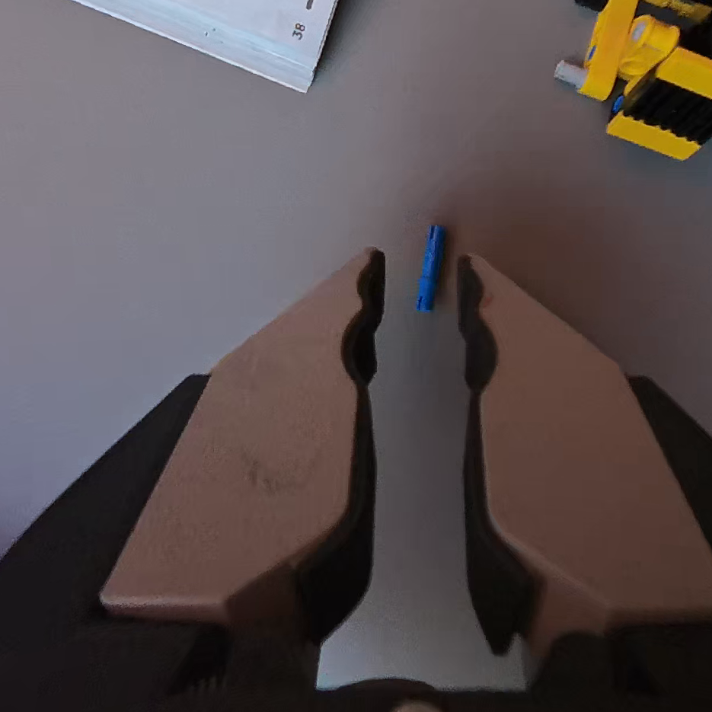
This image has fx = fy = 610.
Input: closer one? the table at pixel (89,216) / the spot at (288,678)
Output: The spot at (288,678).
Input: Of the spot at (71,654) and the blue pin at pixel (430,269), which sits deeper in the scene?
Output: The blue pin at pixel (430,269).
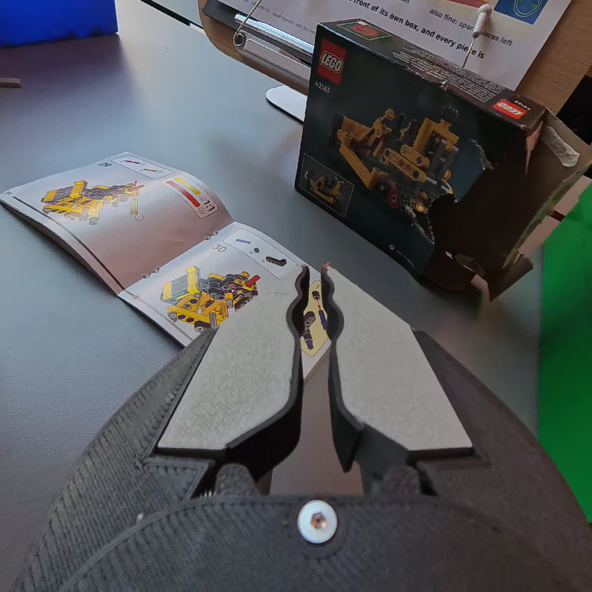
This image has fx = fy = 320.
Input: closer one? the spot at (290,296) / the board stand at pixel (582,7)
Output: The spot at (290,296).
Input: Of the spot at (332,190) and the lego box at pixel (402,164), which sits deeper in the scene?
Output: The spot at (332,190).
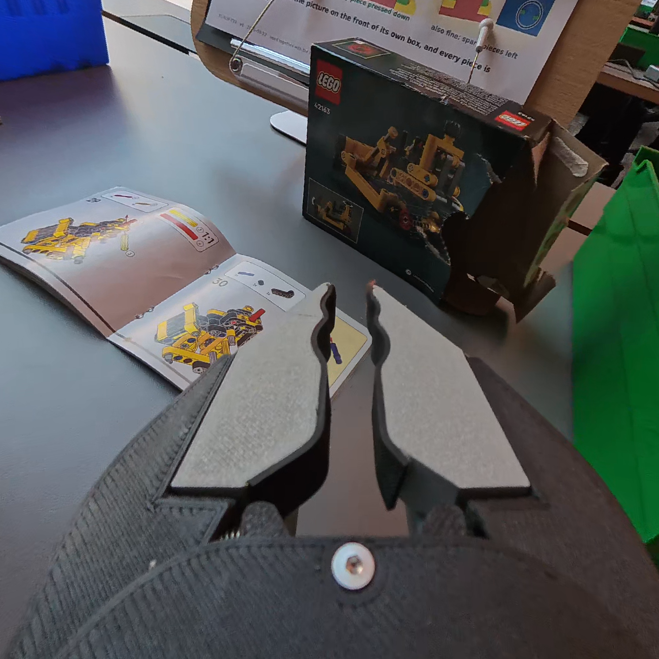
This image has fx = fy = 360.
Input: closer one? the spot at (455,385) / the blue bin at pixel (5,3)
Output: The spot at (455,385).
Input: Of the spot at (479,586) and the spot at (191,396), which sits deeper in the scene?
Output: The spot at (191,396).
